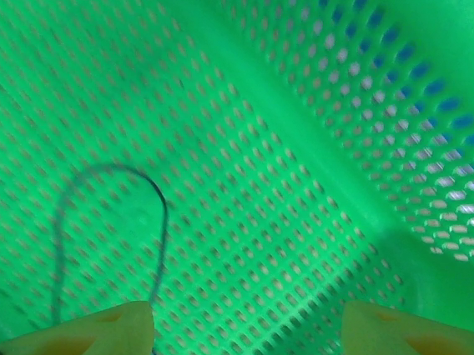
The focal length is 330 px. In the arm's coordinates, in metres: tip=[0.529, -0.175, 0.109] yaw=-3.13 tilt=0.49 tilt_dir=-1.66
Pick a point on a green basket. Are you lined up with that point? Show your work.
Green basket: pixel (320, 134)
Where the gripper would land: (238, 263)
Offset right in the image ≈ 0.042 m
Offset up in the image ≈ 0.069 m
Image right, in the arm's axes = (cos(yaw), sin(yaw)) = (cos(-3.13), sin(-3.13)) = (-1.000, -0.012)
Image up, in the arm's axes = (-sin(yaw), cos(yaw)) = (0.012, -1.000)
Move = offset right × image right + offset up × image up = 0.042 × (-1.000, -0.012) + 0.069 × (0.012, -1.000) = (-0.041, -0.070) m
Goal = tip + move = (0.529, -0.175) + (-0.041, -0.070) = (0.488, -0.245) m
Distance to move = √((-0.041)² + (-0.070)²) = 0.081 m
Lined up (within 0.02 m)? 0.081 ≥ 0.02, so no
